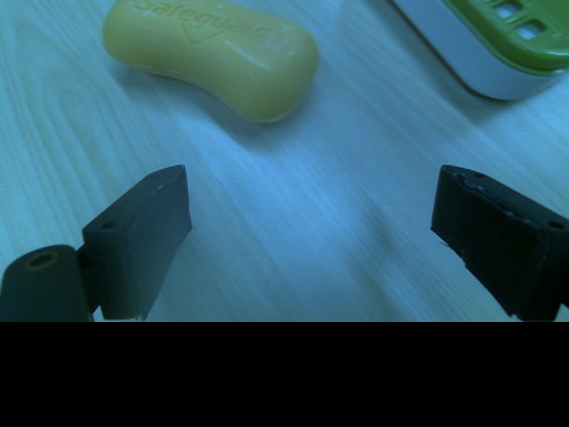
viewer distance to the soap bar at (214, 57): 116 millimetres
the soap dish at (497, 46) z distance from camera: 124 millimetres
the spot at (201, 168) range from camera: 128 millimetres
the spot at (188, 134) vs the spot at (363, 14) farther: The spot at (363, 14)
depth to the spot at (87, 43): 148 millimetres
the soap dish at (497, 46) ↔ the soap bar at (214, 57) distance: 120 millimetres
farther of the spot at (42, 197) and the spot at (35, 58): The spot at (35, 58)
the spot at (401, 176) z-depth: 133 millimetres
